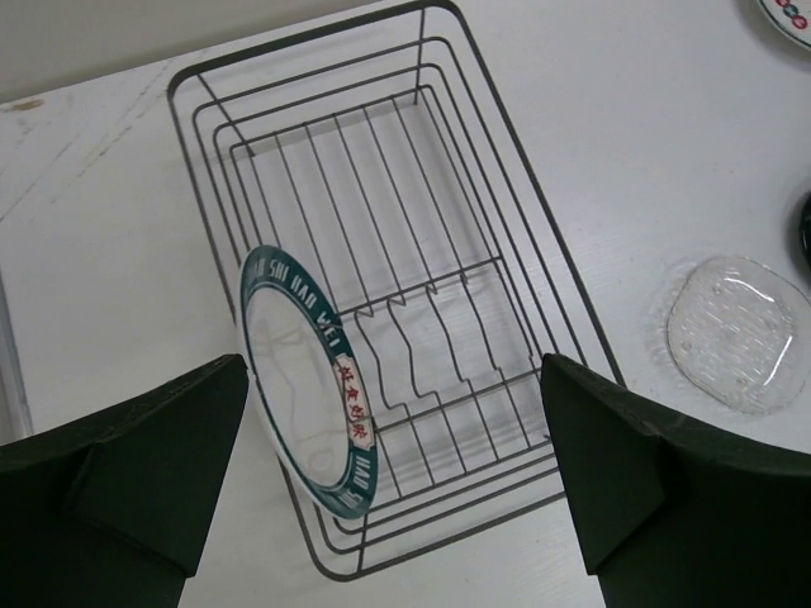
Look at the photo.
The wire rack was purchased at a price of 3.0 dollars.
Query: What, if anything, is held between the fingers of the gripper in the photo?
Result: The gripper is holding nothing between its fingers.
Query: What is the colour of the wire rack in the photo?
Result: The wire rack is dark grey.
Query: What's the remaining forward stroke to the blue-rimmed plate seen at (298,380)? Use a full sentence.
Result: The axial distance from the jaws to the blue-rimmed plate seen at (298,380) is 0.156 meters.
Query: Relative to the hand, does the blue-rimmed plate seen at (298,380) fall on the left or right? Use a full sentence.
Result: To reach the blue-rimmed plate seen at (298,380), the hand has to go left.
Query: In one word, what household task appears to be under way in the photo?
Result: Tidying
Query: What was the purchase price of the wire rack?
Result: 3.0 dollars
